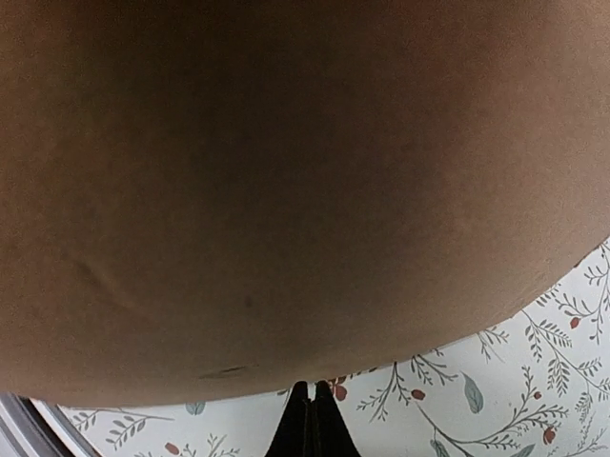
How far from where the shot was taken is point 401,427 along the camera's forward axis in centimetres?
14.6

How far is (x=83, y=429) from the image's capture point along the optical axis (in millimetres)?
134

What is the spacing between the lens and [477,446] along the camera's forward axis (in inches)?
5.50

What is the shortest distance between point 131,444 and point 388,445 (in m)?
0.141

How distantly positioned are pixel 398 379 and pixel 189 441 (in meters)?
0.118

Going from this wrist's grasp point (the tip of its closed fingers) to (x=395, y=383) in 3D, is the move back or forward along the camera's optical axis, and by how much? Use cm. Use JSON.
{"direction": "forward", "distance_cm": 6.2}

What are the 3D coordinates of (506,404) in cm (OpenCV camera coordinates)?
(12.0, 10.6, 14.9)

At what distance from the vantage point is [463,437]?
0.142 meters

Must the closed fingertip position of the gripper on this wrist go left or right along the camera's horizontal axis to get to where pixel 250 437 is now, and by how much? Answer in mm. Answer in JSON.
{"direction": "left", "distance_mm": 30}

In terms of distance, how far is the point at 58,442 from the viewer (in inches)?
5.07

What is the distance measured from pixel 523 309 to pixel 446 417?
0.084 metres

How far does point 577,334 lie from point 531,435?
78 millimetres

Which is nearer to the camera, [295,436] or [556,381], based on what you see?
[295,436]

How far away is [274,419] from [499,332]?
14.0 centimetres

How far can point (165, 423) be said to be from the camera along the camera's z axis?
14.2 centimetres

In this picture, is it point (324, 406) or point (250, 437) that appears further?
point (250, 437)

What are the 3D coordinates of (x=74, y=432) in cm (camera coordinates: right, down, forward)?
(-13.8, 12.3, 13.2)

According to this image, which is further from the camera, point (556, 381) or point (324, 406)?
point (556, 381)

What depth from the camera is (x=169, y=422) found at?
142 millimetres

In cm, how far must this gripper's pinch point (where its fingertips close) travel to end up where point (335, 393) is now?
7.1

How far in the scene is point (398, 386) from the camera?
155 mm

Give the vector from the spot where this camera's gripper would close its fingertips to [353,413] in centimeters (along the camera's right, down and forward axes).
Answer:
(2.3, 4.5, 5.6)

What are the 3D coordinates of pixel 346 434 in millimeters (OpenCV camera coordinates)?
(9, 48, 64)

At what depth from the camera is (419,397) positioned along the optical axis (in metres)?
0.153
